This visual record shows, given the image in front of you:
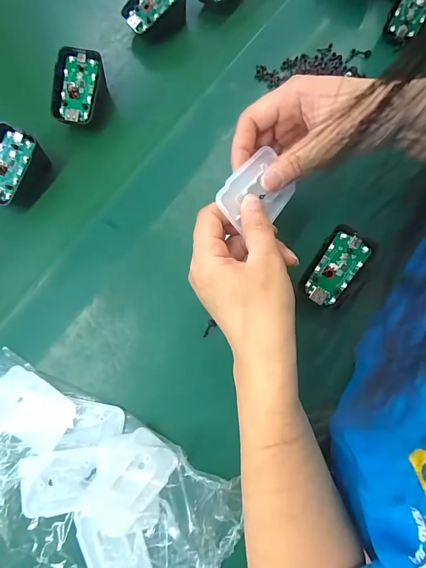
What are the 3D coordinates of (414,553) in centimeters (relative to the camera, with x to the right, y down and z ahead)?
(9.3, 12.5, 15.2)

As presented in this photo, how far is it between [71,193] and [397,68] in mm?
396

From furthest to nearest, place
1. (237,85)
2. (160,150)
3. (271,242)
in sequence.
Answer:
(237,85) > (160,150) > (271,242)

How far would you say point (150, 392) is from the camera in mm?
280

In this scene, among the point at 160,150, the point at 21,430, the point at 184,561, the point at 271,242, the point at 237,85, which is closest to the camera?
the point at 271,242

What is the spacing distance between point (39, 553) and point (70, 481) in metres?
0.055

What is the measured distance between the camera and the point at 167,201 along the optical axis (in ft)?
1.066

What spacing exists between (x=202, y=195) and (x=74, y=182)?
12.6cm

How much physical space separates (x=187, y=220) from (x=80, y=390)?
183mm

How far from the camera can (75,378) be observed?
0.277 m

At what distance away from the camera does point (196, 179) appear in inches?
12.97

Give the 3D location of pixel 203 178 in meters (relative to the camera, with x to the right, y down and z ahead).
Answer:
(-0.009, -0.106, 0.332)

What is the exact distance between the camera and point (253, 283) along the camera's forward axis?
0.196 meters

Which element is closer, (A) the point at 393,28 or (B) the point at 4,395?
(B) the point at 4,395

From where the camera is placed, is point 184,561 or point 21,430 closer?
point 184,561

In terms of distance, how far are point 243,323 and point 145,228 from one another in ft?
0.560

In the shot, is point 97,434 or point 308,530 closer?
point 308,530

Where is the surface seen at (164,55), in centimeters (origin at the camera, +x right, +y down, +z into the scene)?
(-5.6, -26.3, 37.9)

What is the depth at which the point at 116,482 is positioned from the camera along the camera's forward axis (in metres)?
0.251

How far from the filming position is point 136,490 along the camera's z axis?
25.1 cm

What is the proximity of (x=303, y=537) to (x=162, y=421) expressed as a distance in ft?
0.416

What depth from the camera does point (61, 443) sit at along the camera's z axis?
0.261 meters

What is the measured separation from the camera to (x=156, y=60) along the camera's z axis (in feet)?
1.246
